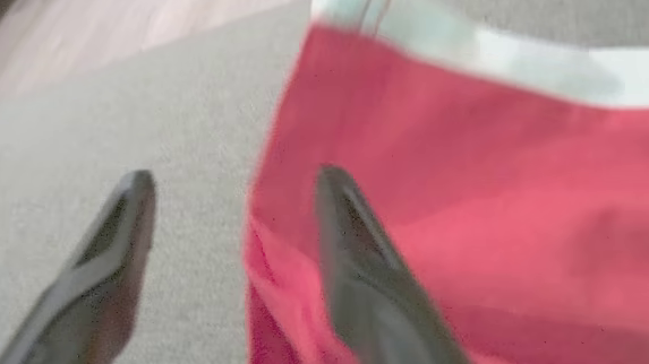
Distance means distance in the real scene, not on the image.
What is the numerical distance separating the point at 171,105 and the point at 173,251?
0.122 metres

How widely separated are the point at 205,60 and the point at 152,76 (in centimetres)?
5.0

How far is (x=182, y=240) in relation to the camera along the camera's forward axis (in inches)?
10.08

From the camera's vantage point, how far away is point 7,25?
1.960 meters

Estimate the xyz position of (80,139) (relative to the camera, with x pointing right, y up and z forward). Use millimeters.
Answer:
(-171, 29, 372)

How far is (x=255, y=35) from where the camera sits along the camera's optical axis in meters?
0.350

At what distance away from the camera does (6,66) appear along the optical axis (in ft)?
5.631

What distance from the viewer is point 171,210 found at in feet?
0.893

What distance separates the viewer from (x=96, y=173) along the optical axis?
12.95 inches

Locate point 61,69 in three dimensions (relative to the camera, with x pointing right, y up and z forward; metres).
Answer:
(-0.740, 0.318, 1.466)

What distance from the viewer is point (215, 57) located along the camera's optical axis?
355 millimetres

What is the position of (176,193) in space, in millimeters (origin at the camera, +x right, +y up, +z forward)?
(-76, -6, 280)

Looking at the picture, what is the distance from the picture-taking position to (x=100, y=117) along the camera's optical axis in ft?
1.246

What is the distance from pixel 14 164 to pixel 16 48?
164.5cm

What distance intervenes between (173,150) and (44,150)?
14.8 centimetres

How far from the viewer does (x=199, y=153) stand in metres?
0.292
